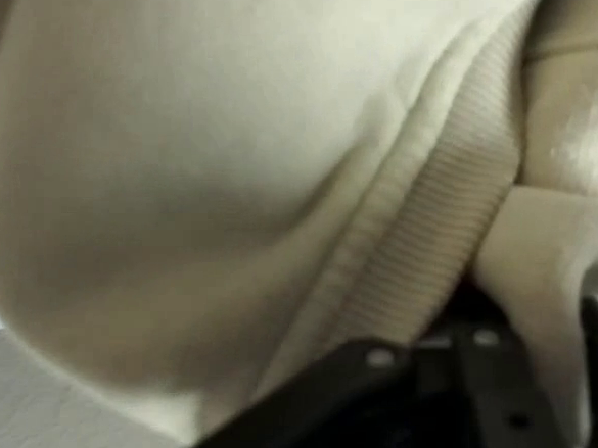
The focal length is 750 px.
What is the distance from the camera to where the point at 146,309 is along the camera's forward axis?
0.483 ft

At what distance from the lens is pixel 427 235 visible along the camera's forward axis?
0.460 ft

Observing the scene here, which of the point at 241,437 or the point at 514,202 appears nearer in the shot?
the point at 241,437

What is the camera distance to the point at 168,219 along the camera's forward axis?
0.143m

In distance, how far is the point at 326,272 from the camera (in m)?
0.142

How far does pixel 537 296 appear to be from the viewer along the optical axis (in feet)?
0.422

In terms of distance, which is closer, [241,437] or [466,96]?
[241,437]

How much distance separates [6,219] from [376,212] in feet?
0.224

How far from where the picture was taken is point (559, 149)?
13.9 centimetres

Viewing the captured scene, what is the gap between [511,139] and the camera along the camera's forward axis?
0.143m

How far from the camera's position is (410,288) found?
0.458 feet

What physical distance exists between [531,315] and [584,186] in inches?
1.13

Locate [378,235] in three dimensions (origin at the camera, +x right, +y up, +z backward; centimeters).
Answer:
(1.5, -0.2, -14.1)

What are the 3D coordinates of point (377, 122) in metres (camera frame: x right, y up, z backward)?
(0.015, 0.019, -0.139)

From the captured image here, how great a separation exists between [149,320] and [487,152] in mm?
72

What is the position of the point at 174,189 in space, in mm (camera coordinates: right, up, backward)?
(-22, 6, -140)

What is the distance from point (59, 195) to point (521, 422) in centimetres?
9.2

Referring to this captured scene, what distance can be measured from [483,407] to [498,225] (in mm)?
49

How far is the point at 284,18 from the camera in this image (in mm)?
129

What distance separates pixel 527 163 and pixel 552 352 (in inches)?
1.50
